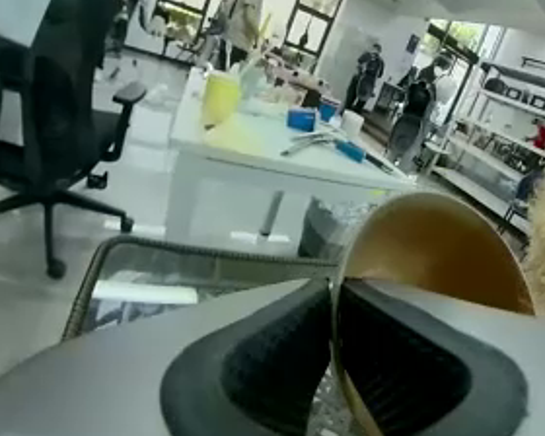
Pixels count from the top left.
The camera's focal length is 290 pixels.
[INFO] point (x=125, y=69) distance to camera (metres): 3.5
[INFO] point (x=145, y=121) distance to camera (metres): 2.5
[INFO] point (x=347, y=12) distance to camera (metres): 4.2
